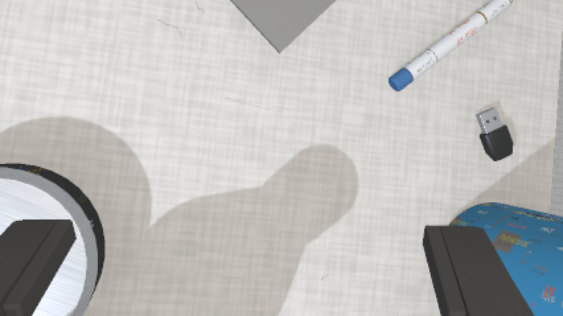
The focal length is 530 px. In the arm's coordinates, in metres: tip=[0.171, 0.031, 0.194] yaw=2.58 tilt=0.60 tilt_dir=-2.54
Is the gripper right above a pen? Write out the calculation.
Pen: pixel (453, 39)
Going straight down, the gripper lands at: (194, 161)
Offset right in the image ≈ 0.145 m
Offset up in the image ≈ 0.070 m
Image right, in the arm's axes = (cos(yaw), sin(yaw)) = (cos(2.58), sin(2.58)) = (-0.846, 0.533)
Image up, in the arm's axes = (-sin(yaw), cos(yaw)) = (-0.533, -0.846)
Move = offset right · image right + offset up · image up = 0.145 · (-0.846, 0.533) + 0.070 · (-0.533, -0.846) = (-0.160, 0.018) m
Goal = tip + move = (0.171, 0.031) + (-0.160, 0.018) = (0.011, 0.049) m
Distance to move = √((-0.160)² + 0.018²) = 0.161 m
Lined up (within 0.02 m)? 0.161 ≥ 0.02, so no
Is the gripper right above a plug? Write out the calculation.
Plug: pixel (494, 135)
Going straight down, the gripper lands at: (194, 161)
Offset right in the image ≈ 0.170 m
Offset up in the image ≈ 0.015 m
Image right, in the arm's axes = (cos(yaw), sin(yaw)) = (cos(2.58), sin(2.58)) = (-0.846, 0.533)
Image up, in the arm's axes = (-sin(yaw), cos(yaw)) = (-0.533, -0.846)
Move = offset right · image right + offset up · image up = 0.170 · (-0.846, 0.533) + 0.015 · (-0.533, -0.846) = (-0.152, 0.078) m
Goal = tip + move = (0.171, 0.031) + (-0.152, 0.078) = (0.019, 0.109) m
Distance to move = √((-0.152)² + 0.078²) = 0.171 m
Lined up (within 0.02 m)? 0.171 ≥ 0.02, so no
